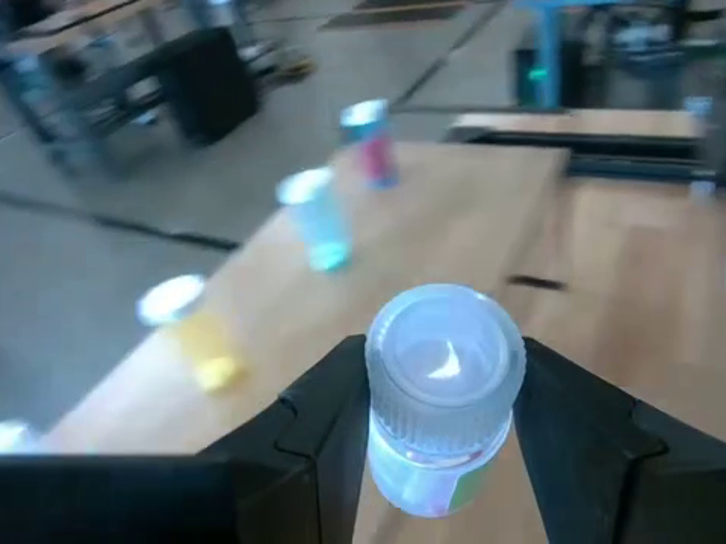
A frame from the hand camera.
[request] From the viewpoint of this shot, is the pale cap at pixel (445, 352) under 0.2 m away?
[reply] Yes
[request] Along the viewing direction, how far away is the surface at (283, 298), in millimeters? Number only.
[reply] 314
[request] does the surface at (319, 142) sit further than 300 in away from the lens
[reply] No
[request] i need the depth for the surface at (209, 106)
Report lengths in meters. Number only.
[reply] 3.213
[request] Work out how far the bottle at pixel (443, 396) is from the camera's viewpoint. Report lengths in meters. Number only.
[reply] 0.091
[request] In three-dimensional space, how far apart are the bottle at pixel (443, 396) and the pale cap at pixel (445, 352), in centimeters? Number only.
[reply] 0.9
